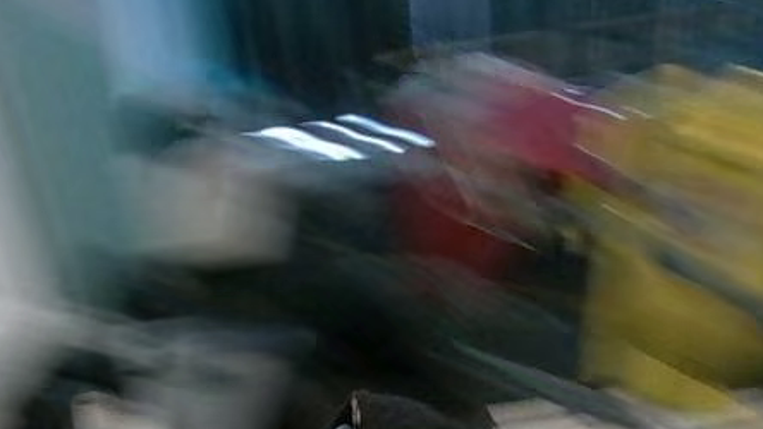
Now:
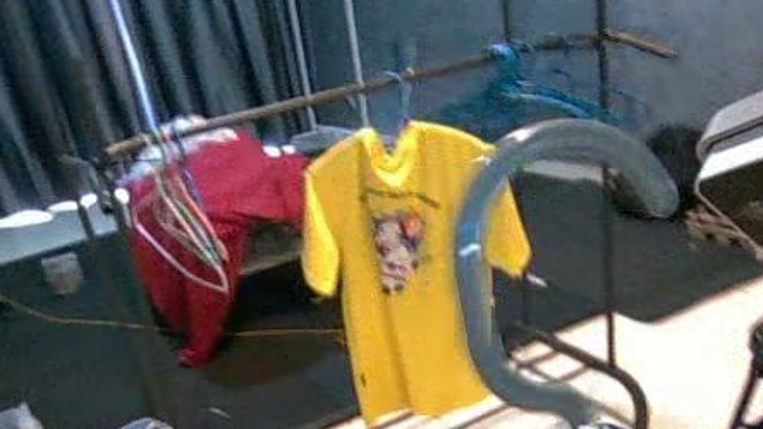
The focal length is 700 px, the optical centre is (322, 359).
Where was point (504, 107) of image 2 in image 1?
out of view
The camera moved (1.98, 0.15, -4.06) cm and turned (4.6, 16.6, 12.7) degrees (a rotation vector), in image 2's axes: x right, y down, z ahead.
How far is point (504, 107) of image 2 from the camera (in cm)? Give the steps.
Same point in image 1: out of view, so can't triangulate
Depth ≈ 119.3 cm
